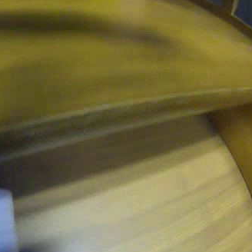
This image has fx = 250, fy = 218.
* **distance from camera to the spot at 58,191 (cm):** 16.6
* **the spot at 39,215 vs the spot at 161,190 farther:** spot at 161,190
* **nearer the camera, the spot at 52,173 or the spot at 28,217:** spot at 28,217
* **the spot at 167,238 depth value (cm):** 18.2
* **camera range to the spot at 95,167 (cm):** 19.1
